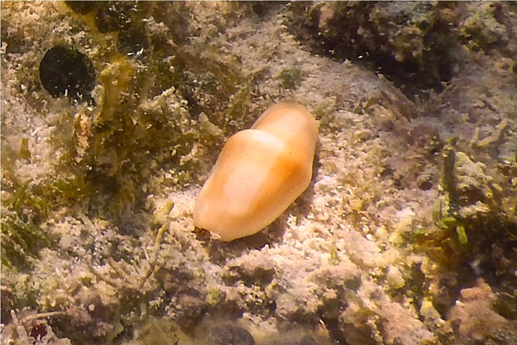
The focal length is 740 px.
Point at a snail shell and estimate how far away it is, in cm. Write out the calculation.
Location: (258, 173)
Edge pixels: (211, 232), (308, 111)
Size in the image = √((308 − 211)² + (232 − 111)²) = 155 px
Real size ≈ 2.5 cm
Distance = focal length × real size / size in the image = 740 × 2.5 / 155 = 11.9 cm
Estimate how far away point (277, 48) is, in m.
0.136
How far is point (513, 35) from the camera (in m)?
0.131
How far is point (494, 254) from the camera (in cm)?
11.2
